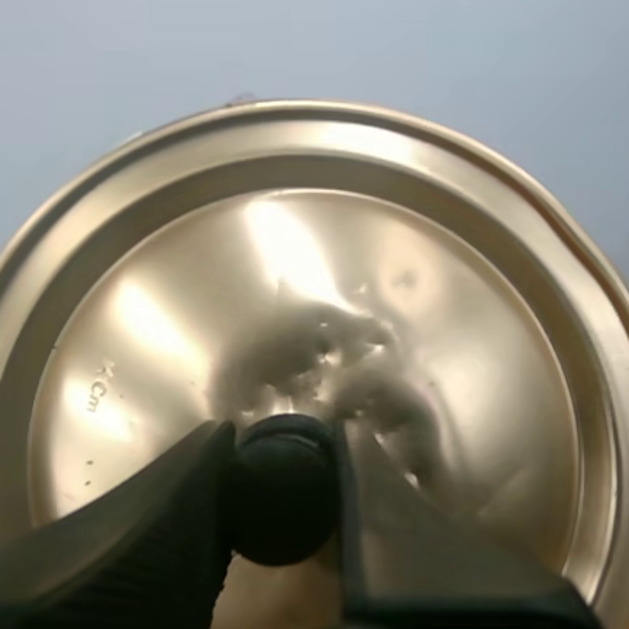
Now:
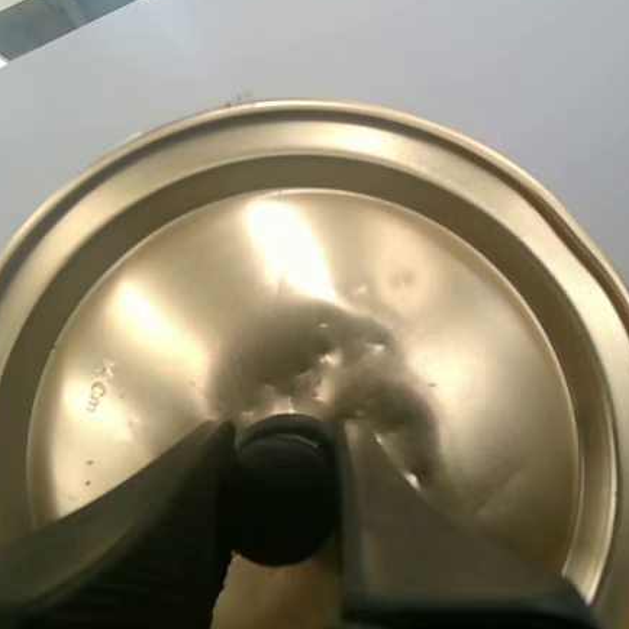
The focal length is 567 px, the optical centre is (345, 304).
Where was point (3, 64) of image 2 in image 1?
out of view
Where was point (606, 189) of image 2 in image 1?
[567, 116]
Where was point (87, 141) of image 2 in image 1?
out of view
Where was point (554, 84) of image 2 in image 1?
out of view
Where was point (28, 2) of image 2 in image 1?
out of view
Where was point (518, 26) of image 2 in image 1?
out of view
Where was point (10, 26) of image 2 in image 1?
out of view
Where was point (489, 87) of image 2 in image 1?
out of view
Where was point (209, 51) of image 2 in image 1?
out of view
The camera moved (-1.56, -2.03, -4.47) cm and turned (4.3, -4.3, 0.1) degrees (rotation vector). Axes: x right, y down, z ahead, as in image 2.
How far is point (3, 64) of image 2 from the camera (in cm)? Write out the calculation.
In image 1: out of view, so can't triangulate
Depth by eye ≈ 51.1 cm
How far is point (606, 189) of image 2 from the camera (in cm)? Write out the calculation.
In image 1: (567, 116)
Lens distortion: small
With the camera's turn undone = (567, 116) rotated by (-4.3, 4.3, -0.1) degrees = (612, 156)
Shift in y = 156 - 189 = -33 px
Pixels from centre = 156 - 304 = -148 px
Depth = (focal length · move down - pixels from centre · move ahead) / shift = (567 · (-2.03) - (-148) · (-4.47)) / (-33) = (-1151.01 - 661.56) / (-33) = -1812.57 / (-33) = 54.9 cm
